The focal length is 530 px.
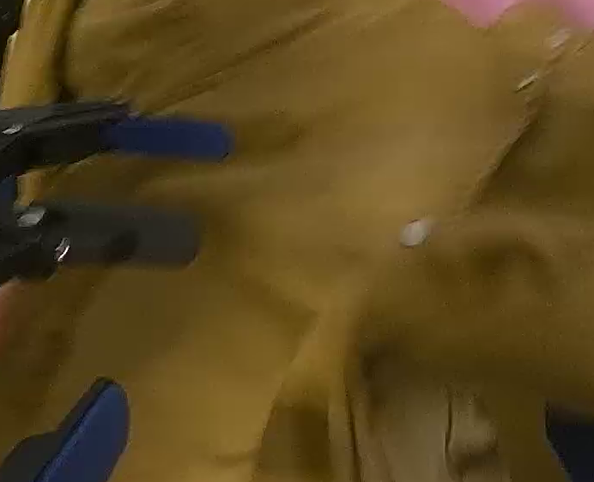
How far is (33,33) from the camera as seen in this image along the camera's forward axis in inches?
14.20

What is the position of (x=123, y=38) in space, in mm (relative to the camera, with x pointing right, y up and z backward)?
(-127, 144, -347)

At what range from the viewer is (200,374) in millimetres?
280

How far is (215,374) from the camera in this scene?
278mm

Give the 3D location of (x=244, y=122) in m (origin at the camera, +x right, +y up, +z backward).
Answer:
(-0.034, 0.075, -0.327)

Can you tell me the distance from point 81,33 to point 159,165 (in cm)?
14.8

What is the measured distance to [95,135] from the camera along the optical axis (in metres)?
0.218

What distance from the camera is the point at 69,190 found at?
0.900ft

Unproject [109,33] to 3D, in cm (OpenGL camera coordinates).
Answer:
(-13.9, 14.9, -34.9)

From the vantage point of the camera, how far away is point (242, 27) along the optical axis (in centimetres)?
34.4

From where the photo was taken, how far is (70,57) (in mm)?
361

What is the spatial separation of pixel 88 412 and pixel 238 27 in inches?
12.02

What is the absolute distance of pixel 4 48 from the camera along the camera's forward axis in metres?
0.161

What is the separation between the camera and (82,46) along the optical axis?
355 millimetres
